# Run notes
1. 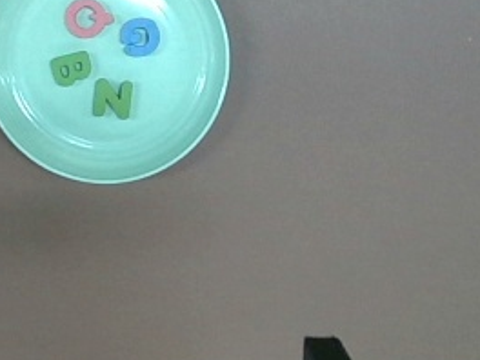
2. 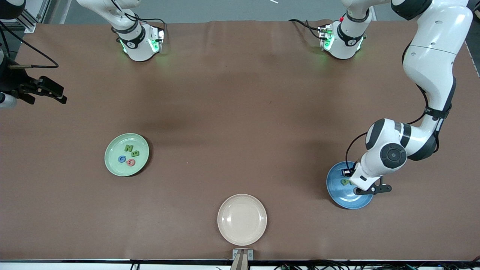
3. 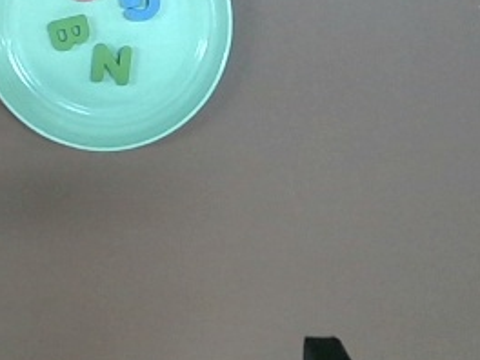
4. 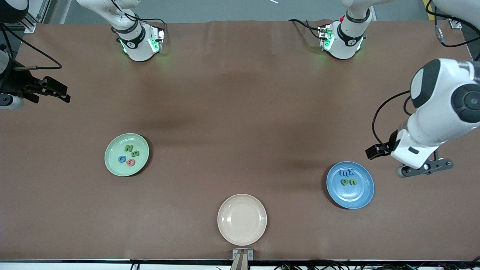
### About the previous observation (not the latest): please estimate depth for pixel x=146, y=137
~0.553 meters.

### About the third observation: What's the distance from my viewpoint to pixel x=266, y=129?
~0.584 meters.

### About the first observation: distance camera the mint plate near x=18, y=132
~0.551 meters.

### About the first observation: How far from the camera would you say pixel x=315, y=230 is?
~0.618 meters.

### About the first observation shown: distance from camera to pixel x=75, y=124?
~0.568 meters.

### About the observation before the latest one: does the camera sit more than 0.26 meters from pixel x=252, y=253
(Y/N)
Y.

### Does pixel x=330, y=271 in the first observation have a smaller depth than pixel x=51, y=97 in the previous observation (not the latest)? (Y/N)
N.

